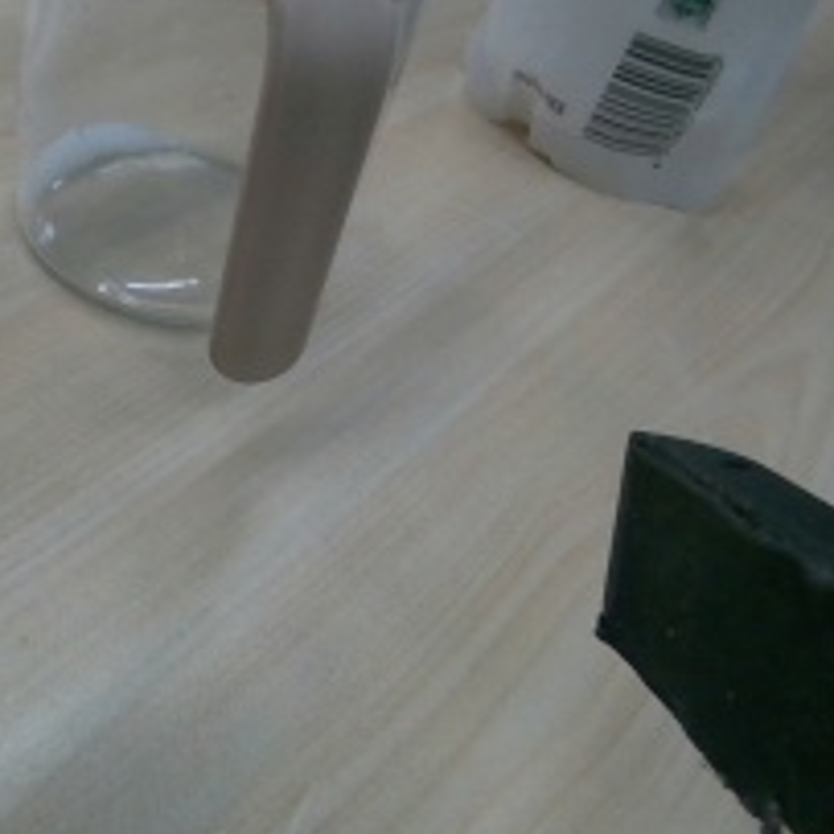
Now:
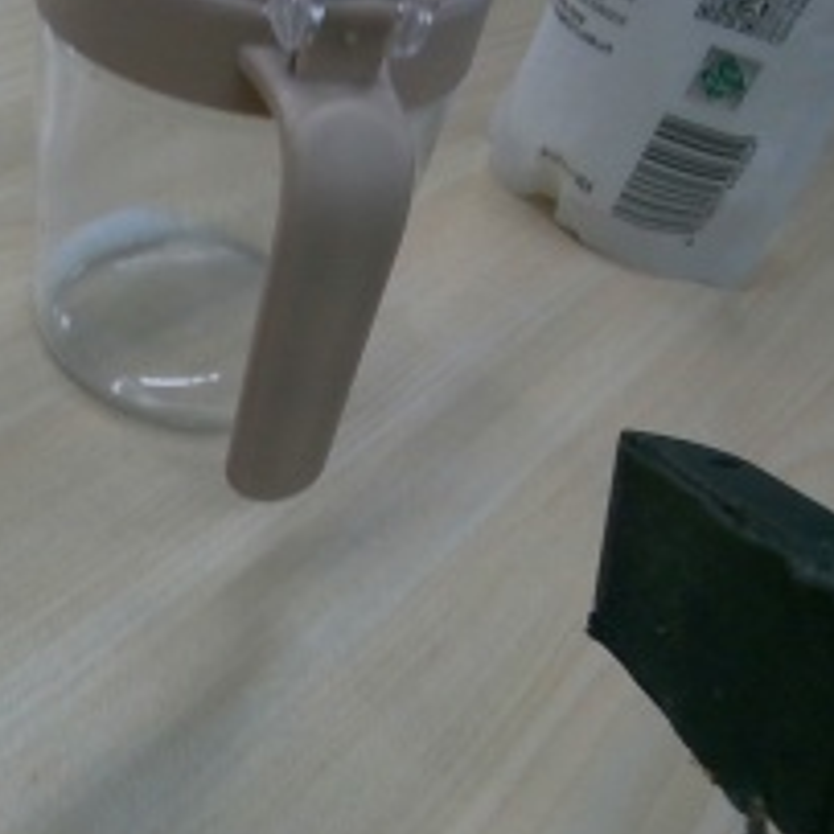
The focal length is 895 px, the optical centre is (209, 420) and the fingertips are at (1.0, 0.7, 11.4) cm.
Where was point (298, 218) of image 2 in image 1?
[281, 87]
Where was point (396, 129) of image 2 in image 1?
out of view
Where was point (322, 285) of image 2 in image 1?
[305, 154]
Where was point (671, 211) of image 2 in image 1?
[641, 132]
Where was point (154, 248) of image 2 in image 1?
[137, 157]
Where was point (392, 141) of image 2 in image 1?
[376, 6]
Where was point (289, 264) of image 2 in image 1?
[271, 139]
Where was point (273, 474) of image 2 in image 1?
[253, 356]
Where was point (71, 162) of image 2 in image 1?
[56, 55]
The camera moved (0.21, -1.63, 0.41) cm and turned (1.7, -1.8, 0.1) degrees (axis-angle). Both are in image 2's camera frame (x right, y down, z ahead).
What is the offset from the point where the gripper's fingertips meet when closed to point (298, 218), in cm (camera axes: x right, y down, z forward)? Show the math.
Same point in image 1: (281, 87)
Lens distortion: small
Corrected for the turn = (281, 87) rotated by (-1.7, 1.8, -0.1) degrees = (308, 116)
Parallax in y = 116 - 218 = -102 px
Pixels from centre = 116 - 420 = -304 px
Depth = (focal length * move down - pixels from centre * move ahead) / parallax = (895 * (-1.63) - (-304) * 0.41) / (-102) = (-1458.85 - (-124.64)) / (-102) = -1334.21 / (-102) = 13.1 cm
Right of the camera = (x - centre x) * depth / focal length = (298 - 209) * 13.1 / 895 = 1.3 cm
Down from the camera = (y - centre y) * depth / focal length = (218 - 420) * 13.1 / 895 = -3.0 cm
From the fingertips = (right, down, depth) - fingertips = (1.3, -3.0, 13.1) - (1.0, 0.7, 11.4) = (0.3, -3.7, 1.7) cm
Between the fingers? no
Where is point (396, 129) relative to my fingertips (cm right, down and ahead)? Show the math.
Same point in image 1: out of view, so can't triangulate
Estimated depth: about 12.0 cm
Right of the camera = (x - centre x) * depth / focal length = (396 - 209) * 12.0 / 895 = 2.5 cm
Down from the camera = (y - centre y) * depth / focal length = (129 - 420) * 12.0 / 895 = -3.9 cm
From the fingertips = (right, down, depth) - fingertips = (2.5, -3.9, 12.0) - (1.0, 0.7, 11.4) = (1.5, -4.6, 0.6) cm
Between the fingers? no
